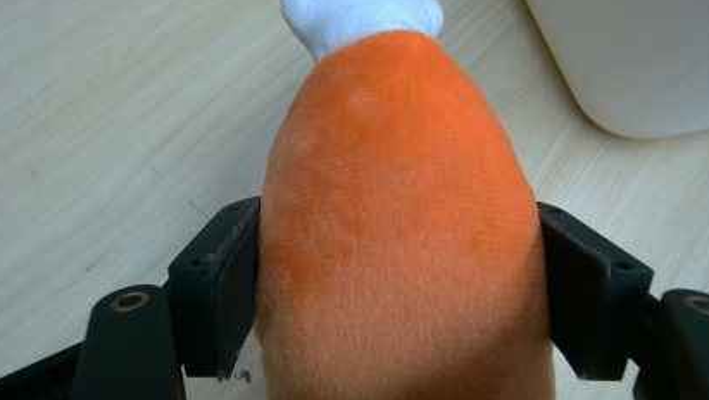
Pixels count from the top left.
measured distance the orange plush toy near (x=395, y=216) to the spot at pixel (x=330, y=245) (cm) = 1.3
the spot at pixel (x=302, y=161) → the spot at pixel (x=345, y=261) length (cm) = 2.2
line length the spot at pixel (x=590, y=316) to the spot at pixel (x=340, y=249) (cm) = 4.9
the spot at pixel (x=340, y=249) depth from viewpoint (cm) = 6.8
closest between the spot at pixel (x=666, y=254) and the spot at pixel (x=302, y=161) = spot at pixel (x=302, y=161)
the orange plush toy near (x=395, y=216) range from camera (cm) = 6.8
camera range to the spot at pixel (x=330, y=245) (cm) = 6.8
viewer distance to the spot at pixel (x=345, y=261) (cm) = 6.7
